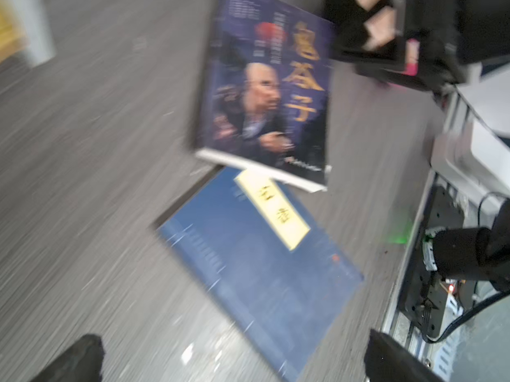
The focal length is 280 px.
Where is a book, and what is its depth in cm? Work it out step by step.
Position in the image: (245, 236)
Edges: (202, 186), (326, 331)
Size in the image = √((326 − 202)² + (331 − 186)²) = 191 px
Actual size ≈ 18.4 cm
Depth = focal length × actual size ÷ size in the image = 280 × 18.4 ÷ 191 = 27.0 cm
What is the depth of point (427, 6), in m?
0.21
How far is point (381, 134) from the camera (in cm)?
40.5
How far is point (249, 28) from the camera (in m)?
0.32
